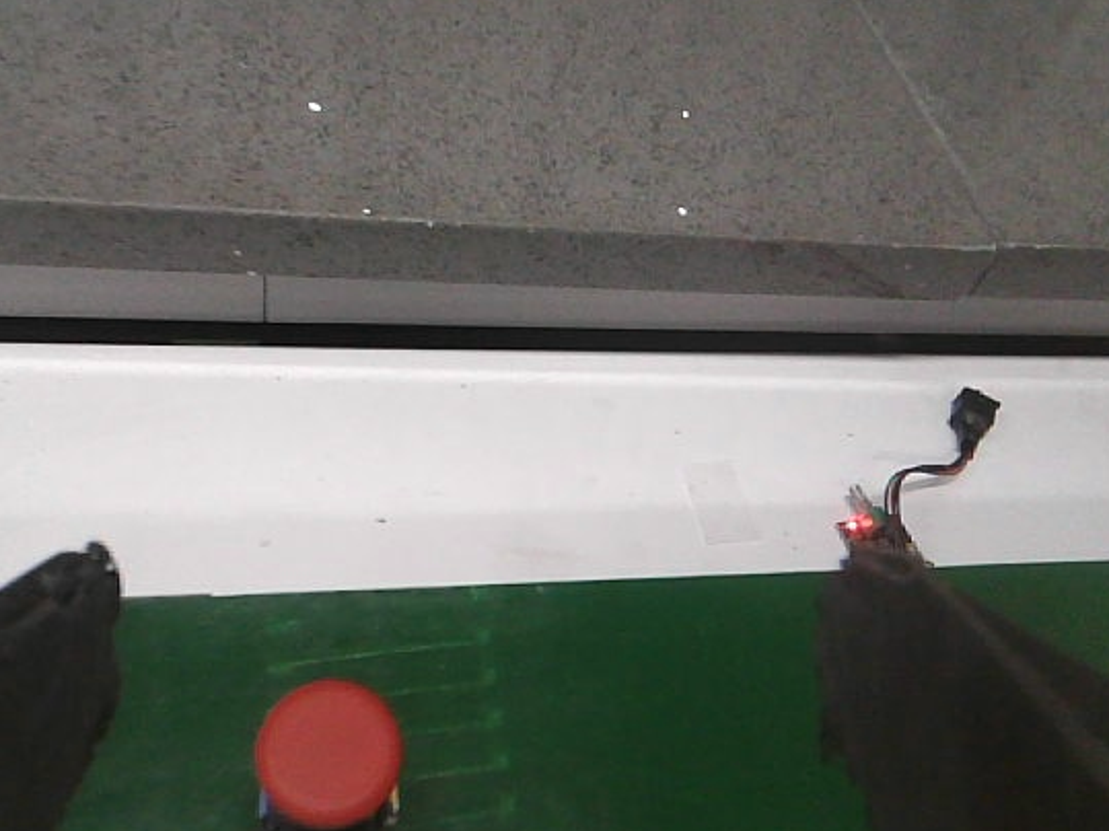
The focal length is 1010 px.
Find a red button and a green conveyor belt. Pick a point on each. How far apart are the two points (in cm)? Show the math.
Red button: at (328, 751), depth ≈ 27.6 cm
Green conveyor belt: at (616, 766), depth ≈ 34.6 cm
Offset across the image ≈ 9.3 cm
Depth offset = 34.6 − 27.6 = 7.0 cm
Total distance = √(offset across the image² + depth offset²) = √(9.3² + 7.0²) = 11.6 cm
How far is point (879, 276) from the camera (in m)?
0.530
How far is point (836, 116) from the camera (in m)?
0.578
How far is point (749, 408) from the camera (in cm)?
55.3
